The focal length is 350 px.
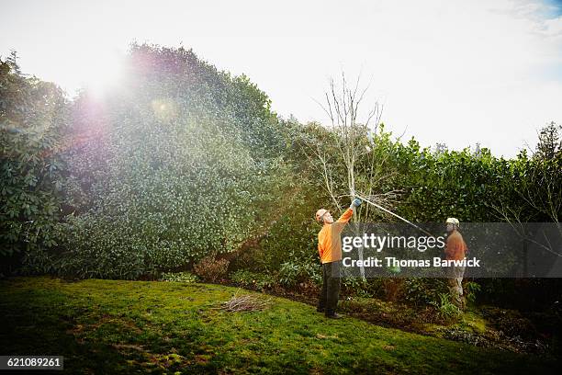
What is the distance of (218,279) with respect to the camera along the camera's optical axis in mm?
10859

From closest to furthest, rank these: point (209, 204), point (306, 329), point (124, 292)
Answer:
point (306, 329)
point (124, 292)
point (209, 204)

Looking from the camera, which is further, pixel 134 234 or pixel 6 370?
pixel 134 234

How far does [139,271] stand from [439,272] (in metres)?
8.10

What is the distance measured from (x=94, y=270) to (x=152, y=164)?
10.8ft

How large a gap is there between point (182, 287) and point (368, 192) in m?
5.70

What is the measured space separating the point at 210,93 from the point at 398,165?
6.40 metres

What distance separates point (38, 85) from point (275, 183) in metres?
7.68

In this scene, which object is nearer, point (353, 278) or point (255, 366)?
point (255, 366)

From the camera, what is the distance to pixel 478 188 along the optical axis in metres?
9.07

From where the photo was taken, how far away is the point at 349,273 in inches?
386

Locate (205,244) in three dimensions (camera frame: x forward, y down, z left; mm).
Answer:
(10070, 1606, 2155)

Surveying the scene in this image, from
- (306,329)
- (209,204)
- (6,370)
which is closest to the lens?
(6,370)

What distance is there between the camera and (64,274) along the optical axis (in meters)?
9.82

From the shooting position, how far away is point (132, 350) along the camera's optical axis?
17.2ft

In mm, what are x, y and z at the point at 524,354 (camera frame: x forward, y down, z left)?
(6195, 2916, -4266)

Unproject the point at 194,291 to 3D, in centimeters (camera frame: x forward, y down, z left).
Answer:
(893, 263, 219)

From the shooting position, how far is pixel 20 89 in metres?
10.1

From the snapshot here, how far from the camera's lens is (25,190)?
962cm

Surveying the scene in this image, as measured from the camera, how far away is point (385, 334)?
6668 millimetres

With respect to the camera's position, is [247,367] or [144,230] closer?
[247,367]

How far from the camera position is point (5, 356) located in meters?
4.57

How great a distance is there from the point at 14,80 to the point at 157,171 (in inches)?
195
